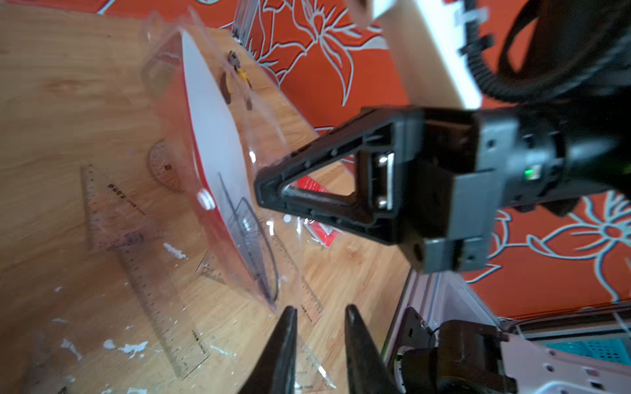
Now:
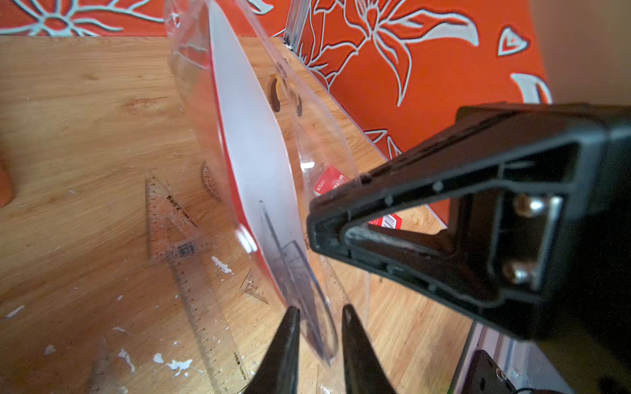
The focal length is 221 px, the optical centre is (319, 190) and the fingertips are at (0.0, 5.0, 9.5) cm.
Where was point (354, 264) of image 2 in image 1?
[288, 212]
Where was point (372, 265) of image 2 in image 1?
[302, 212]
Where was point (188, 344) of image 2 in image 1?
[142, 327]
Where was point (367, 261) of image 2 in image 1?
[298, 210]
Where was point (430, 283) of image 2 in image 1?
[337, 218]
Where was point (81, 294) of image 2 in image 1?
[8, 288]
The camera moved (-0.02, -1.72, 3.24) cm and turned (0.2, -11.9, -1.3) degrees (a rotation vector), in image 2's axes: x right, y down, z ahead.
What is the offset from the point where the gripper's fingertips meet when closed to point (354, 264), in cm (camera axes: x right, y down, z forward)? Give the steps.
In image 1: (288, 212)
Lens distortion: small
With the camera's turn undone = (288, 212) rotated by (-0.2, 11.9, 1.3) degrees = (334, 212)
Parallax in y = 212 − 264 = -52 px
Pixels from centre = 212 − 190 = 22 px
Depth = (focal length × move down − pixels from centre × move ahead) ÷ parallax = (221 × (-1.72) − 22 × 3.24) ÷ (-52) = (-380.12 − 71.28) ÷ (-52) = -451.4 ÷ (-52) = 8.7 cm
Right of the camera ≈ 1.4 cm
Down from the camera ≈ 2.7 cm
Offset = (right, down, depth) − fingertips = (1.4, 2.7, 8.7) − (0.0, 5.0, 9.5) = (1.4, -2.3, -0.8) cm
Is that point where the fingertips would close? no
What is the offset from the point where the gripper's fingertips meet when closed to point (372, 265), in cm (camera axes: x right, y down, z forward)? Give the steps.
In image 1: (302, 212)
Lens distortion: small
With the camera's turn undone = (302, 212) rotated by (-0.2, 11.9, 1.3) degrees = (348, 213)
Parallax in y = 213 − 265 = -52 px
Pixels from centre = 213 − 190 = 23 px
Depth = (focal length × move down − pixels from centre × move ahead) ÷ parallax = (221 × (-1.72) − 23 × 3.24) ÷ (-52) = (-380.12 − 74.52) ÷ (-52) = -454.64 ÷ (-52) = 8.7 cm
Right of the camera ≈ 2.1 cm
Down from the camera ≈ 2.8 cm
Offset = (right, down, depth) − fingertips = (2.1, 2.8, 8.7) − (0.0, 5.0, 9.5) = (2.1, -2.2, -0.8) cm
Is that point where the fingertips would close? no
